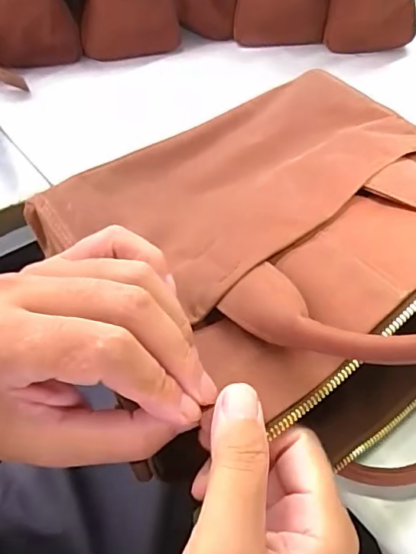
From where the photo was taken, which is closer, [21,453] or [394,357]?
[394,357]

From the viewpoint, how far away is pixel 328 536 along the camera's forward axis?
0.614 ft

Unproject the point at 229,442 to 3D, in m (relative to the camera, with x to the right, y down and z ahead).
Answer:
(0.009, 0.063, 0.191)

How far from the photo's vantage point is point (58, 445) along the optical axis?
216 millimetres

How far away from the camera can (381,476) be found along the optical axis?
0.281 metres

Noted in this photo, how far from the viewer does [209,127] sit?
363mm

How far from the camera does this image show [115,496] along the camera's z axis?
412mm

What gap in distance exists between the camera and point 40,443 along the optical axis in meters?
0.216

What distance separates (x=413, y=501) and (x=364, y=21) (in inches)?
23.01

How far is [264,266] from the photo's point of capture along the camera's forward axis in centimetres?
26.0

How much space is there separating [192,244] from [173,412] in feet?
0.375

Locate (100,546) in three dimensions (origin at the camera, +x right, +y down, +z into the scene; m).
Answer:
(-0.078, 0.205, 0.392)

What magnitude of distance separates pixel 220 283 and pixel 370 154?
0.122 metres

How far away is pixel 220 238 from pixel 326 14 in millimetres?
492

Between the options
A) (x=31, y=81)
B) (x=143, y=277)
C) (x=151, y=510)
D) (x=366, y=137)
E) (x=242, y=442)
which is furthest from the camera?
(x=31, y=81)

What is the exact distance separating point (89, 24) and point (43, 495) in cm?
51.7

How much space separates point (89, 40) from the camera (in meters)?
0.653

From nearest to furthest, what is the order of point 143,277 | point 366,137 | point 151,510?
point 143,277, point 366,137, point 151,510

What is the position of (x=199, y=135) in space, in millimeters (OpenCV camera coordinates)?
(-3, -97, 359)

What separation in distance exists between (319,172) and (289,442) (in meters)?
0.163

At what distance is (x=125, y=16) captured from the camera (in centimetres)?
61.9

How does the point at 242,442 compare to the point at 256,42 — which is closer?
the point at 242,442

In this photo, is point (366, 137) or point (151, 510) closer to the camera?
point (366, 137)
